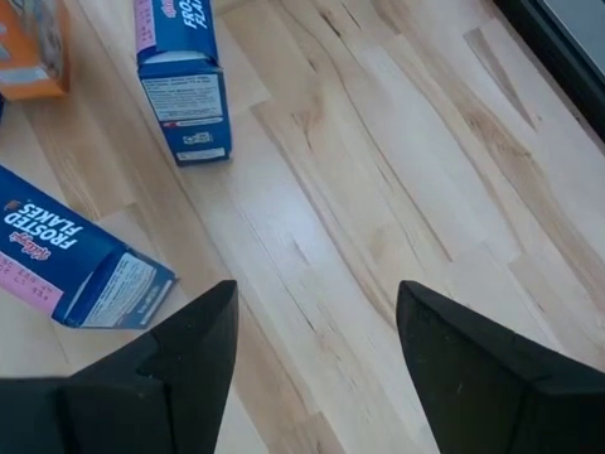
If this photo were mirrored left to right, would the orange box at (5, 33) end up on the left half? no
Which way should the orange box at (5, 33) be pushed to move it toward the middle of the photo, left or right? right
